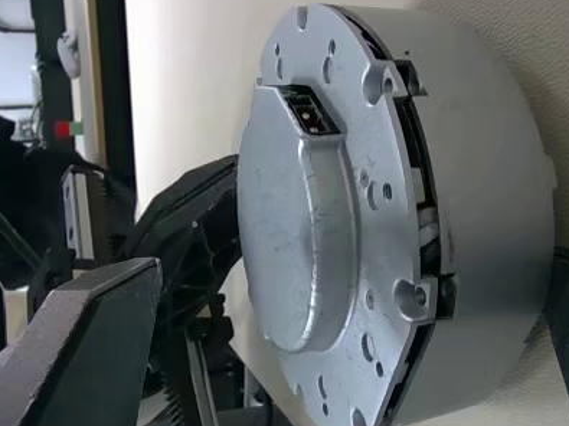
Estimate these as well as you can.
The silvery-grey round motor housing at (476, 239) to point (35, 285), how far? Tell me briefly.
Around 15.1 cm.
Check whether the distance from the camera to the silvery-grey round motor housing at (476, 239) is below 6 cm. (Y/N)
N
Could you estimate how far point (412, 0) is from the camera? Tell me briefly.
Close to 13.6 cm.
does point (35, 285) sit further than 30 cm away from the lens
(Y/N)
N
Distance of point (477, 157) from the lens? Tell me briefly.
8.6 cm or so.
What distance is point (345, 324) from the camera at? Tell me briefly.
10.3 cm or so.
